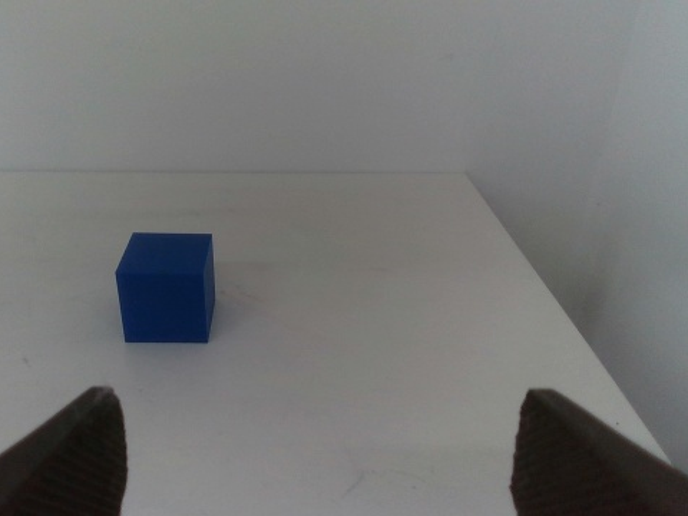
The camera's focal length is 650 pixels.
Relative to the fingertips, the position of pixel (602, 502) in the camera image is lower.
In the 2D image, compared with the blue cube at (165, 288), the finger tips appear lower.
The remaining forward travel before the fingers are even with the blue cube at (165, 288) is 0.255 m.
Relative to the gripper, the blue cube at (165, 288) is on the left.
